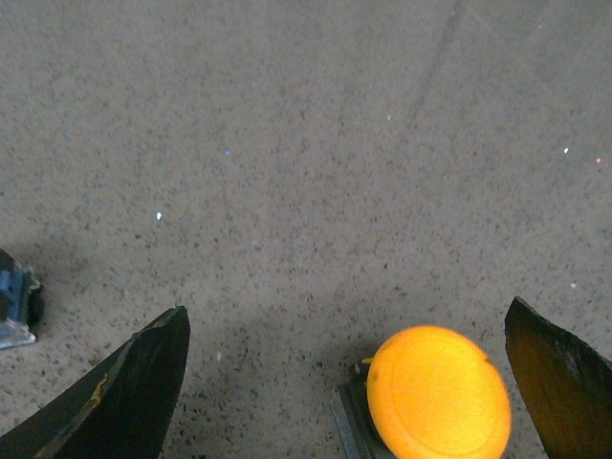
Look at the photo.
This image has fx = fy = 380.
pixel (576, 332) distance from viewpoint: 19.7 cm.
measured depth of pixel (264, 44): 33.0 cm.
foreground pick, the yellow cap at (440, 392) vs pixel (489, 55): The yellow cap at (440, 392).
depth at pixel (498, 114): 30.6 cm.
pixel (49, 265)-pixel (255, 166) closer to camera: Pixel (49, 265).
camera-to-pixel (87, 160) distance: 22.7 cm.
